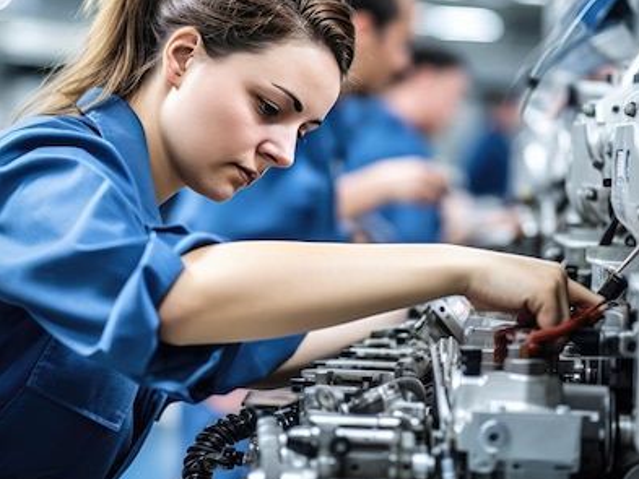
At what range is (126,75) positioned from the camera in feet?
5.32

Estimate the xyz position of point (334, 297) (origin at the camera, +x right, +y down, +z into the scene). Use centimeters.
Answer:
(2, 7, 127)

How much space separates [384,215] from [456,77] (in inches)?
61.3

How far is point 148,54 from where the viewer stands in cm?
165

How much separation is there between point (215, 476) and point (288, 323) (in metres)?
1.69

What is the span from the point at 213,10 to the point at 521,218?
8.95 feet

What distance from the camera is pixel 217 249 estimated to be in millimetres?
1284

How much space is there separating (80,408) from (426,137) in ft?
18.3

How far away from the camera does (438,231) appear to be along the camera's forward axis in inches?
217

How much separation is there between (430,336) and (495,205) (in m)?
4.74

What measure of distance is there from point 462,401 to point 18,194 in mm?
570

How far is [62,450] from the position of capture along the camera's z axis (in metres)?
1.48

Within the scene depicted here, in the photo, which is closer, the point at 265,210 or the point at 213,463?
the point at 213,463

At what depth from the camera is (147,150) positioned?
62.3 inches

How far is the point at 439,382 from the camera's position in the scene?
4.81 feet

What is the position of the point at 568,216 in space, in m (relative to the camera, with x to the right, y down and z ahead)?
(0.60, -0.05, 2.61)

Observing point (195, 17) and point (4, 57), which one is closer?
point (195, 17)

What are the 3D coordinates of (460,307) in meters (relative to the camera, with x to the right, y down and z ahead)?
(0.22, 0.11, 1.71)

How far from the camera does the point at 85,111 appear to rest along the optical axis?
5.10 ft

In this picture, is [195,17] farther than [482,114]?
No

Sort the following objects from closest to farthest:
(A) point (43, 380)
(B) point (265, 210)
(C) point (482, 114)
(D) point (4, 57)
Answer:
(A) point (43, 380), (B) point (265, 210), (D) point (4, 57), (C) point (482, 114)

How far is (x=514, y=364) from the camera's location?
1.24 meters

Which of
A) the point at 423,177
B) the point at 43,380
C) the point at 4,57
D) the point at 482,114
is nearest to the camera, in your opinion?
the point at 43,380
